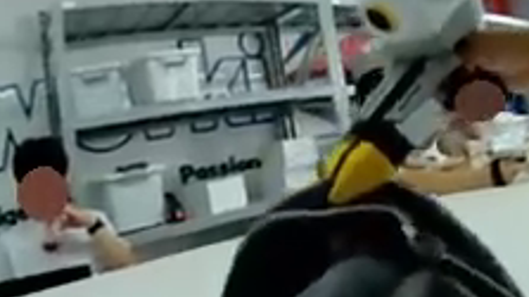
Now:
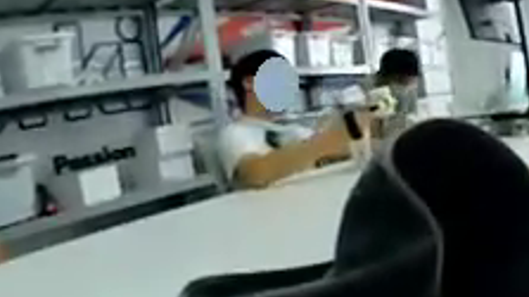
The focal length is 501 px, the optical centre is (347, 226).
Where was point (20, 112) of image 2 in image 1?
[147, 124]
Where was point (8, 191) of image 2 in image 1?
[136, 197]
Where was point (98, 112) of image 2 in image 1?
[224, 125]
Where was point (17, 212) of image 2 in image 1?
[146, 218]
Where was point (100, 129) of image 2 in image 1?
[227, 141]
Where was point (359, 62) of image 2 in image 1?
hidden
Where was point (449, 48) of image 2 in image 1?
out of view
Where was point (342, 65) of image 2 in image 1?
hidden
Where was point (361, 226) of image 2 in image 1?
moved
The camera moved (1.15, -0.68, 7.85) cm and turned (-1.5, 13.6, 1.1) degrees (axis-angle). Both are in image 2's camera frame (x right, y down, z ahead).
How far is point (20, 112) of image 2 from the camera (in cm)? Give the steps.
Same point in image 1: (147, 124)
Lens distortion: too large to triangulate
Depth ≈ 248.0 cm
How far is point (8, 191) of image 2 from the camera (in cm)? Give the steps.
Same point in image 1: (136, 197)
Lens distortion: too large to triangulate
Depth ≈ 190.6 cm
